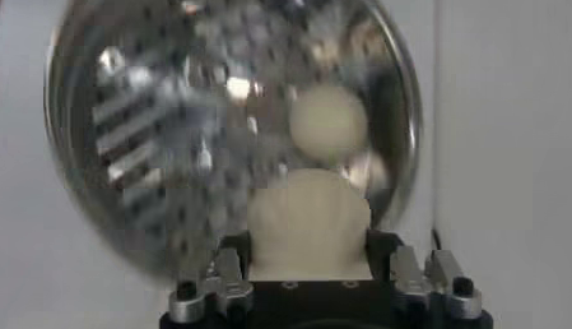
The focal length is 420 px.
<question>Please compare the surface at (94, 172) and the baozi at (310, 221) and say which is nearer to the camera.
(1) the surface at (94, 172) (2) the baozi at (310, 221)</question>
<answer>2</answer>
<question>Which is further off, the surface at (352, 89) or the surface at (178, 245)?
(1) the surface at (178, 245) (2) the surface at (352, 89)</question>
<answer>2</answer>
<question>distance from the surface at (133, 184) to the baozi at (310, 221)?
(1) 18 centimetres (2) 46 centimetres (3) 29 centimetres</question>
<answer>1</answer>
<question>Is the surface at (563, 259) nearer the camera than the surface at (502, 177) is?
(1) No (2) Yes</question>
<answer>2</answer>
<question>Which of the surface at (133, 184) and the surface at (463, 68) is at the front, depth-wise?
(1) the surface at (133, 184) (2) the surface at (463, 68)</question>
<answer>1</answer>
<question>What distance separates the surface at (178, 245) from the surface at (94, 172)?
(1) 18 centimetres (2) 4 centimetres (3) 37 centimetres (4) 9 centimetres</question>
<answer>4</answer>
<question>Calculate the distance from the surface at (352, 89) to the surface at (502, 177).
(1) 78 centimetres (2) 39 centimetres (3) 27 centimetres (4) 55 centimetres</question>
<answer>3</answer>
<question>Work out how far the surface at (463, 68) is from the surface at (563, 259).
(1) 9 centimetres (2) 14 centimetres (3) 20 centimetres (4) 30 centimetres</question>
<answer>4</answer>
